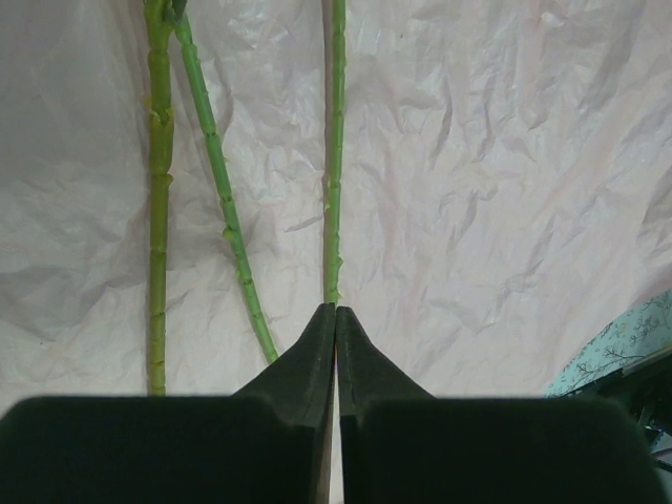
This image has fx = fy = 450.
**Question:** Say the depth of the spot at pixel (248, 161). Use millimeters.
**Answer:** The spot at pixel (248, 161) sits about 162mm away.

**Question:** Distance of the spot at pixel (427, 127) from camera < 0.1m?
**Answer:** nope

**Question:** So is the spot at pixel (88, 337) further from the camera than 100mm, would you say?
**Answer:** yep

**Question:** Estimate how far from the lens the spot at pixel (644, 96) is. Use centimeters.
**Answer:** Estimated at 20.4cm.

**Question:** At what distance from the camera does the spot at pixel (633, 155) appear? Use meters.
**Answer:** About 0.220m from the camera.

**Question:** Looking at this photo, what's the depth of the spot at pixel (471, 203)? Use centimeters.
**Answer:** That's 21.3cm.

